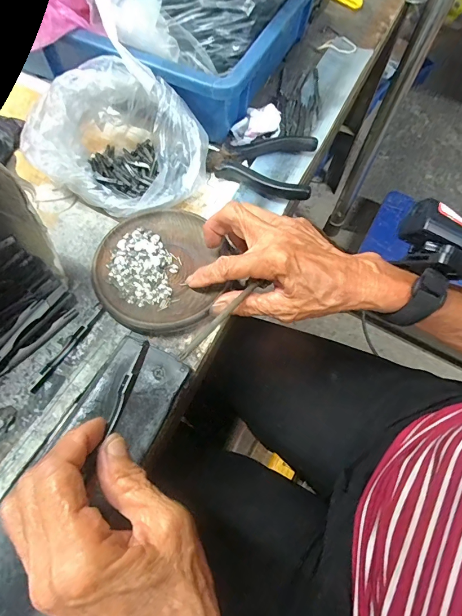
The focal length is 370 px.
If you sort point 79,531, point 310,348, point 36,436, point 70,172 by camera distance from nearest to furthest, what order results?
point 79,531, point 36,436, point 70,172, point 310,348

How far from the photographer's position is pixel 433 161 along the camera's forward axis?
1.32 m

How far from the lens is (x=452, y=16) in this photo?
1.78 meters

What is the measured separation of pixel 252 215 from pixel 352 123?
929mm

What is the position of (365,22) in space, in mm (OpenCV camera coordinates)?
(187, -397, 510)

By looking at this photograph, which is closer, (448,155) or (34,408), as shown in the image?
(34,408)

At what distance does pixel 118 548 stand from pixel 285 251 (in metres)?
0.19

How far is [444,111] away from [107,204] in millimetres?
1628

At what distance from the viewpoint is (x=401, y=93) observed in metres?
0.70

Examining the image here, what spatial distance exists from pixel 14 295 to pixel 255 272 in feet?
0.60

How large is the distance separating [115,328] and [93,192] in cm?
12.5

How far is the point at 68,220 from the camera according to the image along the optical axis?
0.34 metres

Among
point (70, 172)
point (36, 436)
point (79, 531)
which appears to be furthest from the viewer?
point (70, 172)

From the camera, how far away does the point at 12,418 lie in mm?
257

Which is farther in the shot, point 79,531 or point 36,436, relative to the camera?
point 36,436

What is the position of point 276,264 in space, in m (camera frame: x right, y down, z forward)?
(0.032, -0.031, 0.256)

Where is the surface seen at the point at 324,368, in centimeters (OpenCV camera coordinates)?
(10.3, 6.7, 40.4)

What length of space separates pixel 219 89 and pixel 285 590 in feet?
1.37

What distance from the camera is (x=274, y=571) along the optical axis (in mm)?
300

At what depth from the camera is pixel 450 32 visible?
1789 millimetres

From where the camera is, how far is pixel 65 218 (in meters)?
0.34

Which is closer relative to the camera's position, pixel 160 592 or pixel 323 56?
pixel 160 592

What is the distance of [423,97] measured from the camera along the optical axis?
1507 mm
